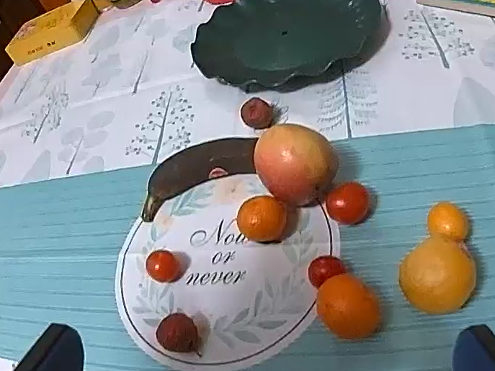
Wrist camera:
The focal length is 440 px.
1. If someone at the camera is told to take the rightmost of the two, which do they pick, the dark red fruit near column 179, row 332 or the small mandarin near column 262, row 219?
the small mandarin
2. If a plate must go to the left of both the apple and the yellow citrus in the image, which one must it go beside, the apple or the yellow citrus?
the apple
3. If a robot used the yellow citrus's position as its estimate of where the dark banana is, which way would that estimate be off in the image, right or left?
right
4. Would it be false to say the dark red fruit near column 179, row 332 is to the right of the apple from the camera's view?
yes
